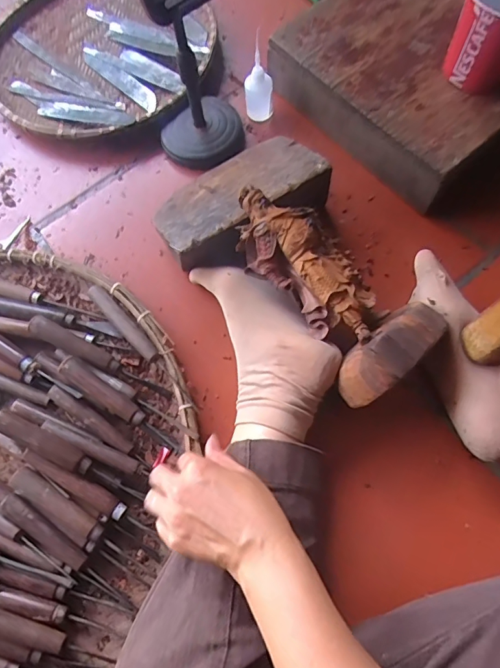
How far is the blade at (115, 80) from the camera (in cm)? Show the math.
Opposite edges: (83, 50), (156, 107)
True size ~ 13.5 cm
Apparent size = sqrt((156 - 83)**2 + (107 - 50)**2) = 93 px
Focal length ~ 450 px
Distance = focal length * true size / apparent size = 450 * 13.5 / 93 = 65.3 cm
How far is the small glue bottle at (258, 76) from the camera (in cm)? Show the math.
Opposite edges: (258, 29), (258, 123)
True size ~ 12.1 cm
Apparent size = 123 - 29 = 94 px
Distance = focal length * true size / apparent size = 450 * 12.1 / 94 = 57.9 cm
